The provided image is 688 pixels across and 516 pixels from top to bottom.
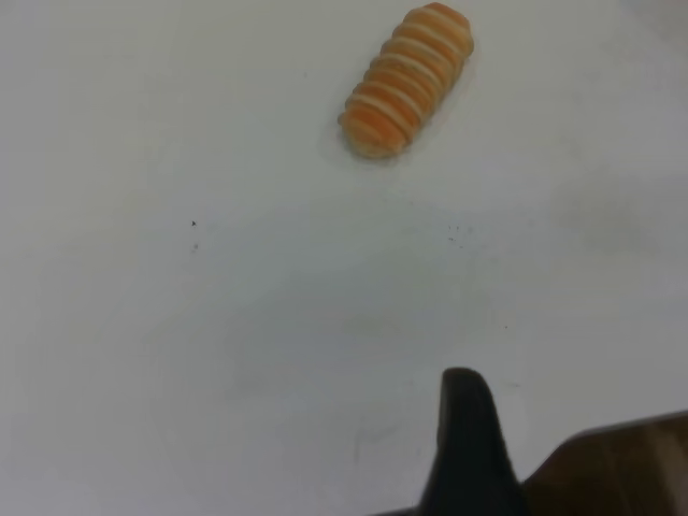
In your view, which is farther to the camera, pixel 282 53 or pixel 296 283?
pixel 282 53

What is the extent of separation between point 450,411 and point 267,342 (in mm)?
318

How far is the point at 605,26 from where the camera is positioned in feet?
1.721

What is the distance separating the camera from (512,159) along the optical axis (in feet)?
1.542

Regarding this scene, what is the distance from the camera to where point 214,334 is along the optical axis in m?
0.423

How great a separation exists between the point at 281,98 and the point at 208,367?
0.227 metres

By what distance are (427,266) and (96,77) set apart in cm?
32.5

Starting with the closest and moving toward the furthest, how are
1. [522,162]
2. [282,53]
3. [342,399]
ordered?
[342,399]
[522,162]
[282,53]

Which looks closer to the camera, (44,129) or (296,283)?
(296,283)

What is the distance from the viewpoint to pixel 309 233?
455 millimetres

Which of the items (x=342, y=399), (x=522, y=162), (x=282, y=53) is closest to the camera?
(x=342, y=399)

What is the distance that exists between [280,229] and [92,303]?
13.4cm

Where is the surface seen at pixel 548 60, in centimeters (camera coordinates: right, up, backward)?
(15.2, 15.9, -51.3)

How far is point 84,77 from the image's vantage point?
0.550 metres

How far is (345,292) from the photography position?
42.8 centimetres

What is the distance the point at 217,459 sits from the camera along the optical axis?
0.382m

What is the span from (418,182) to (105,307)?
0.755ft

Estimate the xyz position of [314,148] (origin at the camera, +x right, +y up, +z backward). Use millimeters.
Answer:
(-28, 88, -493)

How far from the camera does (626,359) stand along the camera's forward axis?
391mm

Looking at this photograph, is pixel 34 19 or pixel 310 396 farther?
pixel 34 19

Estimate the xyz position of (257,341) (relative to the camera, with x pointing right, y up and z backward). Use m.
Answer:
(-0.060, -0.048, -0.417)

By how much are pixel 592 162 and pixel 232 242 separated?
256 mm

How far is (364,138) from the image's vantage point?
17.69 inches
